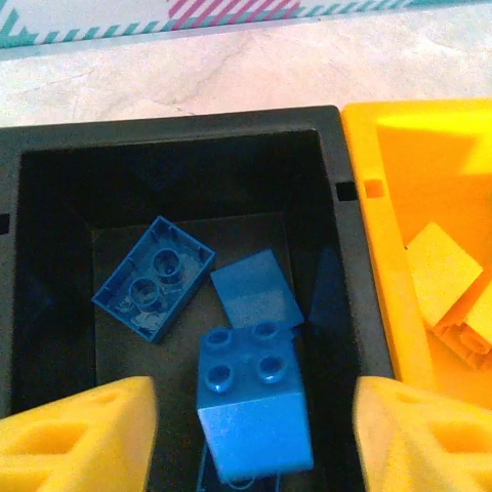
Operator: For alignment with the yellow bin near (x=382, y=205), what lateral step should the arm take? Round it.
Robot: right 4 cm
Operator: Tell me whether the black bin near (x=1, y=306) is left or right of the end effector.
Robot: left
Operator: How far must I push the gripper forward so the fingertips line up with the yellow bin near (x=382, y=205)? Round it.
Robot: 6 cm
